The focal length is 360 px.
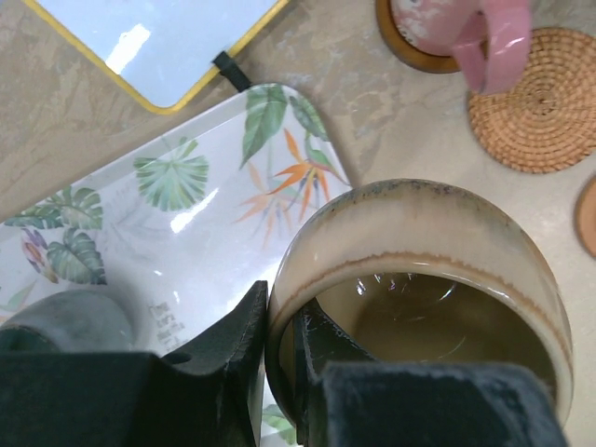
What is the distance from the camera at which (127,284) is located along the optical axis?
1.140 ft

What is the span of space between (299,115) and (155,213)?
0.521 ft

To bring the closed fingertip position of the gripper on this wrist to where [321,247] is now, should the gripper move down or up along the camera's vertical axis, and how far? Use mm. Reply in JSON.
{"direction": "up", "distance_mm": 19}

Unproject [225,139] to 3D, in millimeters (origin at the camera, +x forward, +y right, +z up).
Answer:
(315, -67, 76)

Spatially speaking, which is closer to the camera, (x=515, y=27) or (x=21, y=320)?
(x=515, y=27)

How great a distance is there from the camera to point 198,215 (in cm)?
32.8

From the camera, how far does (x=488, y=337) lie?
0.14 meters

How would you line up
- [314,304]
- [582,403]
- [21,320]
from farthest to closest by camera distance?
[582,403]
[21,320]
[314,304]

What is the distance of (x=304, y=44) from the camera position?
299 millimetres

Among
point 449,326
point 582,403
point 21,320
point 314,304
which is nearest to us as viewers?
point 314,304

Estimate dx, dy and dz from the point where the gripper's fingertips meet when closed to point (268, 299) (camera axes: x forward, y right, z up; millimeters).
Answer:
(-28, -3, 1)

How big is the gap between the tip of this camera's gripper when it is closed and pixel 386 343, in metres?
0.06

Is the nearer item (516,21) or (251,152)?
(516,21)

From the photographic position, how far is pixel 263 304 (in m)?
0.11

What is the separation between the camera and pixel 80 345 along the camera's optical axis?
0.910 ft

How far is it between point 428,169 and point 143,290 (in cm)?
28.2

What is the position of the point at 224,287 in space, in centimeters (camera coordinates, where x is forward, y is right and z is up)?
(33.4, -7.2, -5.6)

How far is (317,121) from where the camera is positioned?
0.29 m

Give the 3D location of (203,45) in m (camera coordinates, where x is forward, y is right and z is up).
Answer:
(0.274, -0.076, 0.138)

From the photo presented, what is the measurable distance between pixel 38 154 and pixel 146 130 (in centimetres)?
11.8

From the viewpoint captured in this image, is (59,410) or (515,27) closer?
(59,410)

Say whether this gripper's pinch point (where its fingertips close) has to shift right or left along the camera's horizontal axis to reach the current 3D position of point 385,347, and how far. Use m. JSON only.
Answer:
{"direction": "right", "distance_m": 0.045}

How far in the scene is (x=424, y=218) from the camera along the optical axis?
0.10 m

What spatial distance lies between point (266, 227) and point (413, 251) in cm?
23.5

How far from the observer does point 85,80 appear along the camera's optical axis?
0.33 meters

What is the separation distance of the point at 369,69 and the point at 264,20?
0.299 feet

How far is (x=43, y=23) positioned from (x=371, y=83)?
0.30m
